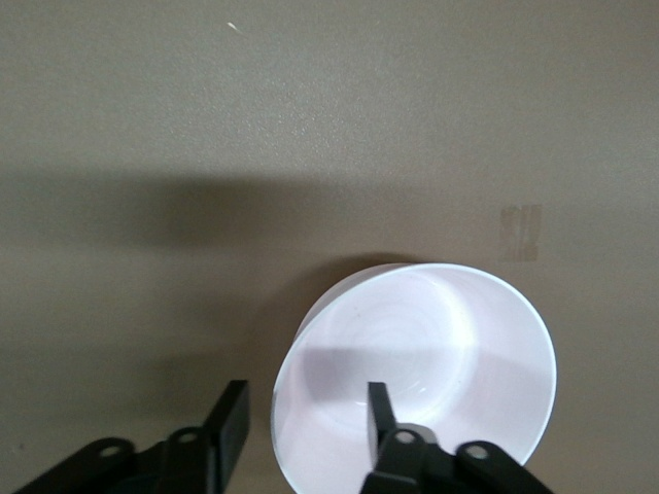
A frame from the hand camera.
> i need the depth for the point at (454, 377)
207 millimeters
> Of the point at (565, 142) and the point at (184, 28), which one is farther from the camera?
the point at (565, 142)
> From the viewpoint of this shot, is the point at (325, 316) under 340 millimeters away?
yes
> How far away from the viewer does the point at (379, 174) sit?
187 millimeters
